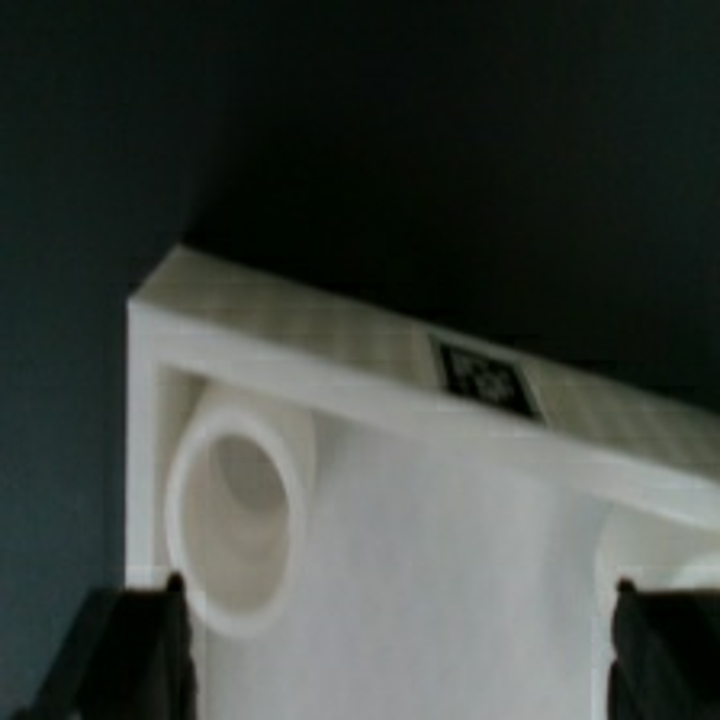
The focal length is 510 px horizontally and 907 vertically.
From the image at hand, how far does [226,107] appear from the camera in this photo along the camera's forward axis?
0.13m

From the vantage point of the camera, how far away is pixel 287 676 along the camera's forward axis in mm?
161

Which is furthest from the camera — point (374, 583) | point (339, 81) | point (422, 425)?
point (374, 583)

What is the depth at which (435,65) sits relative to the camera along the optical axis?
0.426ft

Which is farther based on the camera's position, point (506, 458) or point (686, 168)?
point (686, 168)

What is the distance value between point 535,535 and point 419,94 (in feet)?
0.26

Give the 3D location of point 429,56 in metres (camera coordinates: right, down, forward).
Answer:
(0.016, -0.043, 0.129)

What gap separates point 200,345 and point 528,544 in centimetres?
10.1

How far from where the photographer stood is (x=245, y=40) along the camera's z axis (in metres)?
0.13

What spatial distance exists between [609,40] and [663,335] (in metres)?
0.05

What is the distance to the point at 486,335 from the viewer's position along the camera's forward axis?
142 mm

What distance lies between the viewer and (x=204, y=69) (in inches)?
5.14

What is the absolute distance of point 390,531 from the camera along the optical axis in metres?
0.15

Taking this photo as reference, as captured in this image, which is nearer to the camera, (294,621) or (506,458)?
(506,458)

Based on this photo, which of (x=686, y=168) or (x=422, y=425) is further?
(x=686, y=168)

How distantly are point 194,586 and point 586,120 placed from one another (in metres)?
0.12

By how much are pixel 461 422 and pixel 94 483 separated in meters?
0.11

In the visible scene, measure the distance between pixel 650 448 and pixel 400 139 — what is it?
0.242 feet

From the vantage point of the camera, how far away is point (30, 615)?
15.9 centimetres

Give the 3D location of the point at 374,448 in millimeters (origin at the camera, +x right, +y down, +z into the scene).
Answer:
(3, 15, 148)

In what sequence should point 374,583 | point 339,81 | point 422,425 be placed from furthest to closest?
point 374,583 → point 339,81 → point 422,425

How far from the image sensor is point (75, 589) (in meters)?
0.16

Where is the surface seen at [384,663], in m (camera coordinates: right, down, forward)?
(0.006, 0.055, 0.160)
